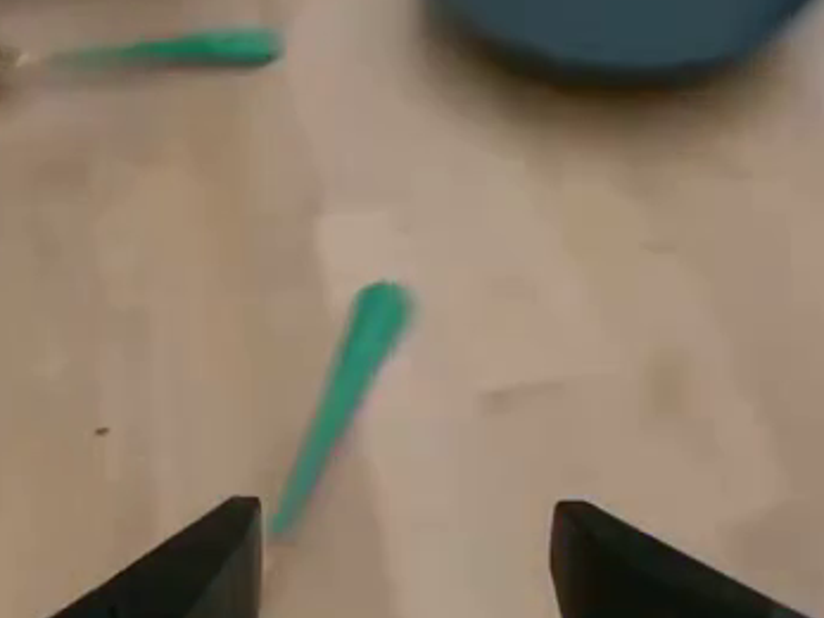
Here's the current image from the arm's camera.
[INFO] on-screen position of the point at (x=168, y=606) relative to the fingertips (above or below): below
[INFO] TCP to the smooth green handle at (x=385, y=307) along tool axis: 196 millimetres
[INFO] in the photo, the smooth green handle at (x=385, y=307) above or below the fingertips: above
